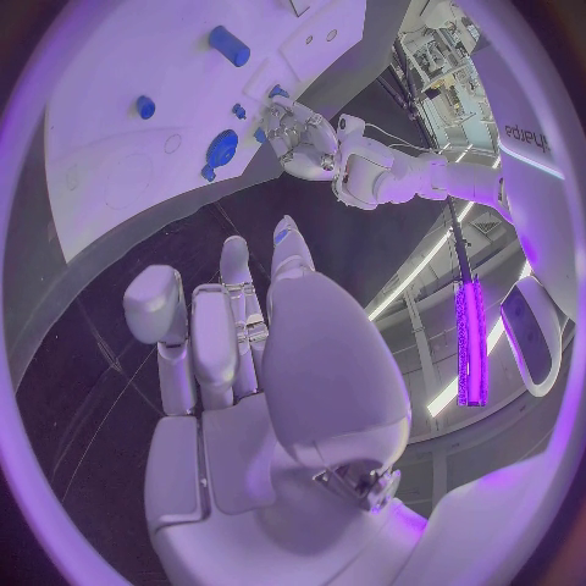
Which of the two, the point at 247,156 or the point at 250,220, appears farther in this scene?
the point at 250,220

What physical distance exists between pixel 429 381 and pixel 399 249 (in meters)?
1.591

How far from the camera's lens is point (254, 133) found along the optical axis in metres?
0.272

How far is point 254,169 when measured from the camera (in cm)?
43.6

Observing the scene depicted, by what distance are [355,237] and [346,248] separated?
103mm

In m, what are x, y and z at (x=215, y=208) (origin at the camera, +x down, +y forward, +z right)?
(-0.434, 0.937, -0.464)

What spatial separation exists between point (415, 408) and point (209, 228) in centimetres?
317.0

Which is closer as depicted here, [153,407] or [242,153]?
[242,153]

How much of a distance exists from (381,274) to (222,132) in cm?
139.8

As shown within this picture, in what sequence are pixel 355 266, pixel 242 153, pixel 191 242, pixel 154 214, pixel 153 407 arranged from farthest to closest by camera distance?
pixel 355 266, pixel 191 242, pixel 153 407, pixel 242 153, pixel 154 214

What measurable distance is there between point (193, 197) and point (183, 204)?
2.5cm

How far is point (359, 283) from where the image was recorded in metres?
1.292

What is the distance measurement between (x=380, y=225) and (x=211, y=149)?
1275mm

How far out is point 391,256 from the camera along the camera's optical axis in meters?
1.219

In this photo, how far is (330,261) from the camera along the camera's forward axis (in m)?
1.220

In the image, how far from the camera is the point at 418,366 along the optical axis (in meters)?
1.996

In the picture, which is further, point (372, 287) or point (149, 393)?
point (372, 287)

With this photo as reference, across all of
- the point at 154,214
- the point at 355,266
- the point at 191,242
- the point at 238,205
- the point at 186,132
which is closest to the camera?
the point at 186,132

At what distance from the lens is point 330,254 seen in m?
1.199

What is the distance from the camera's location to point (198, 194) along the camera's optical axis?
29.0cm

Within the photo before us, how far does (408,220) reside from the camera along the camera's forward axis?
1.115 meters

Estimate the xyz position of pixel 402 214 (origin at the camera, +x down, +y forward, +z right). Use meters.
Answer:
(-0.516, 1.097, 0.935)

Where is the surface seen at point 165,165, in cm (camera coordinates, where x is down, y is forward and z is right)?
(-13.1, 15.1, -15.8)
